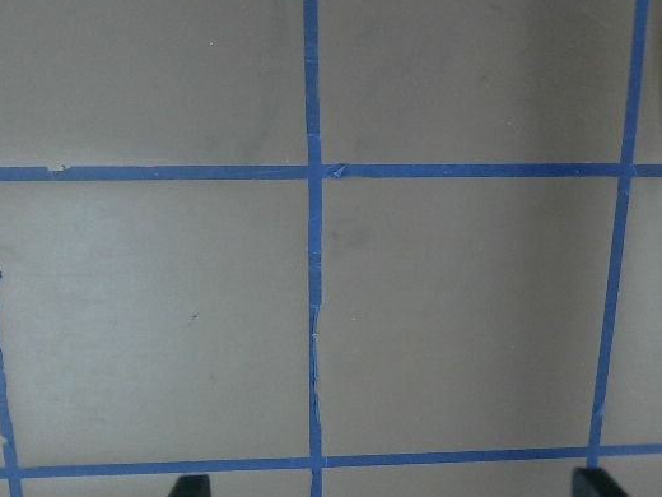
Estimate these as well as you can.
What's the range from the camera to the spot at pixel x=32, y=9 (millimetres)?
408 mm

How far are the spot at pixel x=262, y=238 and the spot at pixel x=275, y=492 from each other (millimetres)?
218 mm

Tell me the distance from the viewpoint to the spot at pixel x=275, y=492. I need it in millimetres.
494 mm

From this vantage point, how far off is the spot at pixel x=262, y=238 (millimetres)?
449 mm

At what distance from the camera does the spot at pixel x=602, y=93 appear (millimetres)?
439 mm

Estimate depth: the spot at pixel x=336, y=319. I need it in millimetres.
465 mm

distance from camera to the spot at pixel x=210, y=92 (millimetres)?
425 mm

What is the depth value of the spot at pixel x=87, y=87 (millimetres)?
420 mm

